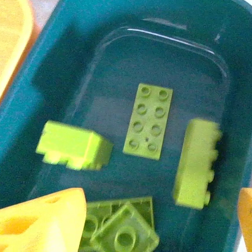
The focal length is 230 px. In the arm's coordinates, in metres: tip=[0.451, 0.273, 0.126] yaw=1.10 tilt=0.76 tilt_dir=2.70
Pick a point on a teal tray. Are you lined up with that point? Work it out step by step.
Teal tray: pixel (249, 44)
Where the gripper would land, going straight down: (165, 193)
Gap right in the image ≈ 0.068 m
Gap up in the image ≈ 0.110 m
Image right, in the arm's axes = (cos(yaw), sin(yaw)) = (cos(1.10), sin(1.10)) = (0.454, 0.891)
Image up, in the arm's axes = (-sin(yaw), cos(yaw)) = (-0.891, 0.454)
Move = gap right × image right + gap up × image up = 0.068 × (0.454, 0.891) + 0.110 × (-0.891, 0.454) = (-0.067, 0.111) m
Target = tip + move = (0.451, 0.273) + (-0.067, 0.111) = (0.384, 0.384) m
Length of the move = √((-0.067)² + 0.111²) = 0.130 m
Lined up (within 0.02 m)? 0.130 ≥ 0.02, so no
